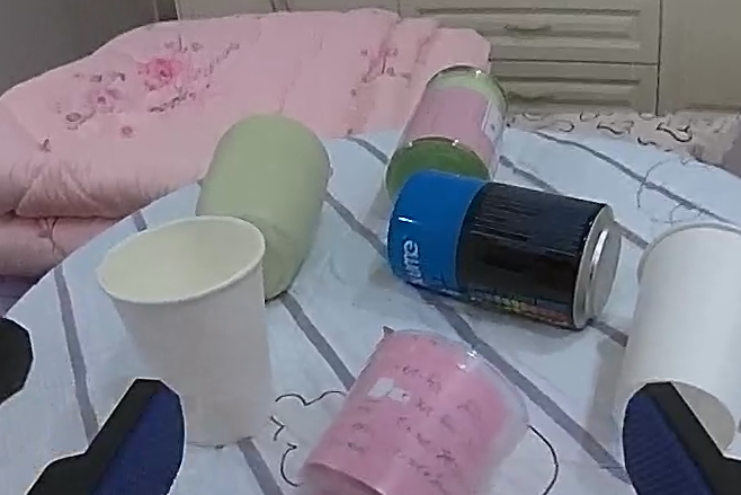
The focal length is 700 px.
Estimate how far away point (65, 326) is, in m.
0.379
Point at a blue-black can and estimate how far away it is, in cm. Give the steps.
Position in the image: (503, 250)
Edges: (487, 309), (516, 185)
Size in the image = sqrt((516 - 487)^2 + (309 - 185)^2) = 127 px
Real size: about 6.4 cm
Depth = focal length * real size / size in the image = 700 * 6.4 / 127 = 35.3 cm
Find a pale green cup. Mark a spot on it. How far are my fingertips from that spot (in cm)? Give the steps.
Where the fingertips would meet: pixel (407, 402), depth: about 12.9 cm
Pale green cup: pixel (267, 200), depth: about 38.0 cm
Forward = object depth - fingertip depth = 38.0 - 12.9 = 25.1 cm
Right of the fingertips: about -7.5 cm
Down from the fingertips: about -4.2 cm
Total distance = sqrt(forward^2 + right^2 + down^2) = sqrt(25.1^2 + (-7.5)^2 + (-4.2)^2) = 26.5 cm
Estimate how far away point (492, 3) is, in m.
1.994
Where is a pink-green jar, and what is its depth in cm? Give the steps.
Position in the image: (453, 126)
Edges: (409, 120), (498, 162)
Size in the image = sqrt((498 - 409)^2 + (162 - 120)^2) = 98 px
Real size: about 6.4 cm
Depth = focal length * real size / size in the image = 700 * 6.4 / 98 = 45.7 cm
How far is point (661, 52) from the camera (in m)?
1.921
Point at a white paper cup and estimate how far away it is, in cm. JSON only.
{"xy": [194, 324], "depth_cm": 25.7}
